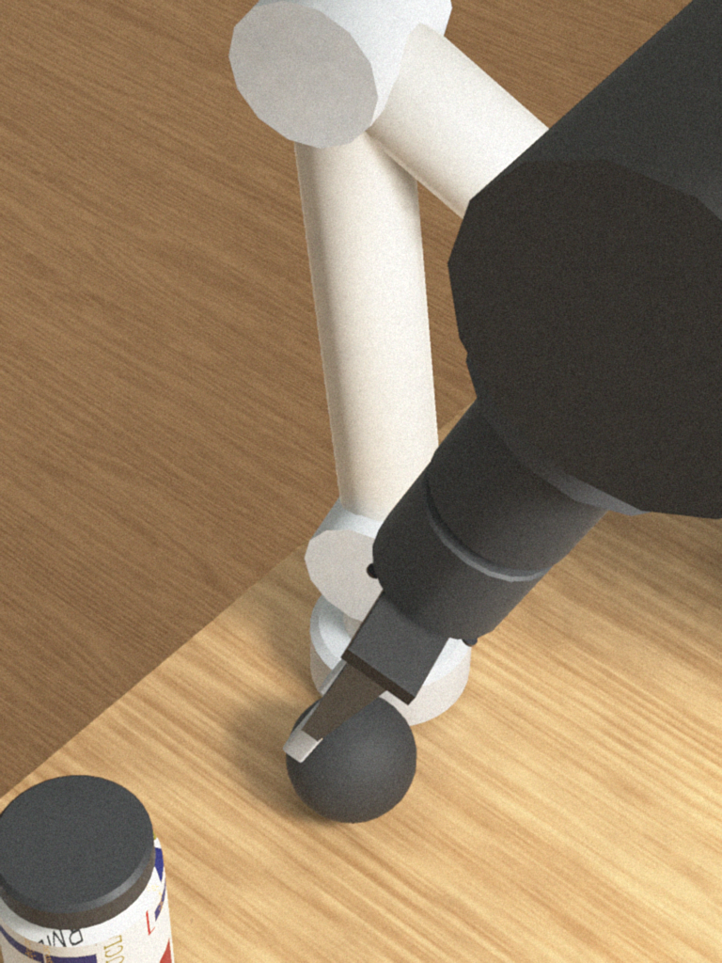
[request] Which is the closer of the two, the ball located at (357, 765) or point (133, 816)?
[reply] point (133, 816)
[request] Would you say the jar located at (82, 876) sits under 100 centimetres away from the camera? Yes or no?
[reply] Yes.
[request] Depth estimate for point (101, 421), please. Give it in cm. Leave out the unit.
[reply] 199.1
[request] depth of point (400, 721)
Give it in cm. Leave out the unit.
[reply] 84.3
